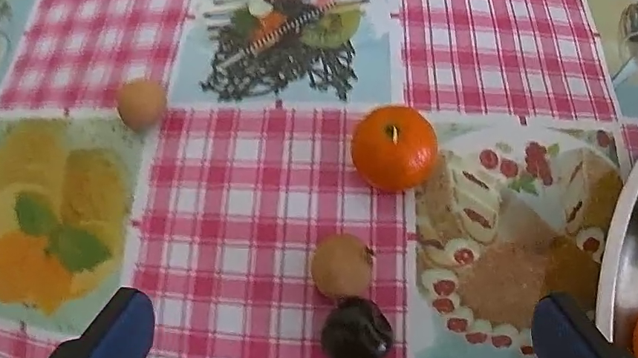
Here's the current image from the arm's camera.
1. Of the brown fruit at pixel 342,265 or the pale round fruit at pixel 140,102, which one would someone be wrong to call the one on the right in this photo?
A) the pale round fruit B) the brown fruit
A
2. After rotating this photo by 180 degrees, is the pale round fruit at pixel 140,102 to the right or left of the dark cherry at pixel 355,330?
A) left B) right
B
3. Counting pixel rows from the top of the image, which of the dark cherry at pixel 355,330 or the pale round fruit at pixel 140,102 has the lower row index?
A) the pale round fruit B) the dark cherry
A
